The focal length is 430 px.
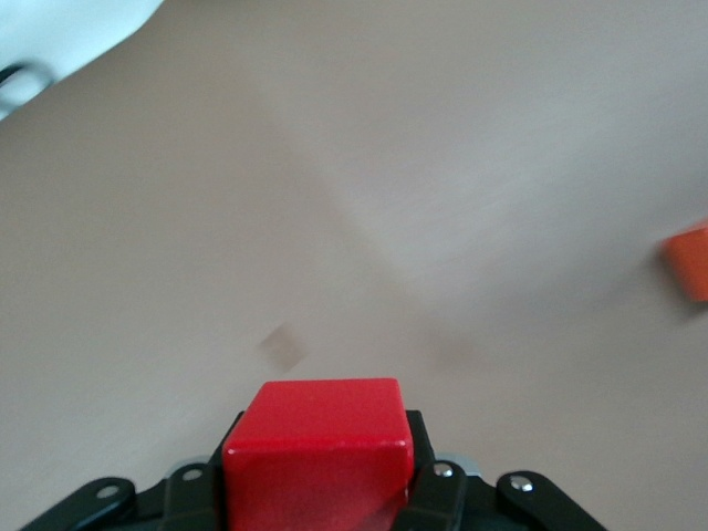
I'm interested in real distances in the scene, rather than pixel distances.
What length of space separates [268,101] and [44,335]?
24.7cm

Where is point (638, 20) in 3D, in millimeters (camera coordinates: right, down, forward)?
(217, -193, 329)

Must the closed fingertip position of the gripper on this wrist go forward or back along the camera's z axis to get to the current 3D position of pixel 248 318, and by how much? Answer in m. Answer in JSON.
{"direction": "forward", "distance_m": 0.151}

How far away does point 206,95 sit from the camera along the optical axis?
33.7cm

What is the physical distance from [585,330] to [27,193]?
1.432 feet

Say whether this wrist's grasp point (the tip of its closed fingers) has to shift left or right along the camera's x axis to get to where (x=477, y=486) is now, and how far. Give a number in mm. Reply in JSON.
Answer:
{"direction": "right", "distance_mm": 43}

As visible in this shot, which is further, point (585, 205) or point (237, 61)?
point (237, 61)

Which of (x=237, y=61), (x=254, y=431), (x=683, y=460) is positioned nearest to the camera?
(x=254, y=431)

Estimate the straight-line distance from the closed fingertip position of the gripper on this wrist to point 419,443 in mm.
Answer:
44

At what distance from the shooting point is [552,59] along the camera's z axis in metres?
0.33

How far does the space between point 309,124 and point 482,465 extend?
280mm

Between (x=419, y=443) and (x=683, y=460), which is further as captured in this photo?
(x=683, y=460)

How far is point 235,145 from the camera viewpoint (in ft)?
1.09

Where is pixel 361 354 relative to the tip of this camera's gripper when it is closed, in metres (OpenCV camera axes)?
(0.013, -0.002, 0.145)

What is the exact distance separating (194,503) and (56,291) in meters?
0.30

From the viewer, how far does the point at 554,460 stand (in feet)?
0.97

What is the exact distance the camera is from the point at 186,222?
1.069 feet

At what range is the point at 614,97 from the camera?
0.32 metres

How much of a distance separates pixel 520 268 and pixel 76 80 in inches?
14.91

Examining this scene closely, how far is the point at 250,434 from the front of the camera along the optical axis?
0.12 metres

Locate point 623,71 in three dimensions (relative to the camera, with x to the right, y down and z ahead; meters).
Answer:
(0.203, -0.152, 0.325)

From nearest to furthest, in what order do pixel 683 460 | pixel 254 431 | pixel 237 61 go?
pixel 254 431
pixel 683 460
pixel 237 61

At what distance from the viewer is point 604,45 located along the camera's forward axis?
328 mm

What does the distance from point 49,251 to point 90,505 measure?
0.29 m

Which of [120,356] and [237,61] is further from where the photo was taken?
[237,61]

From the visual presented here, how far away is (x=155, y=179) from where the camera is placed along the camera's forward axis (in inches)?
13.02

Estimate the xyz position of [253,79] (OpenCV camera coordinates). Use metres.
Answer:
(-0.082, -0.151, 0.337)
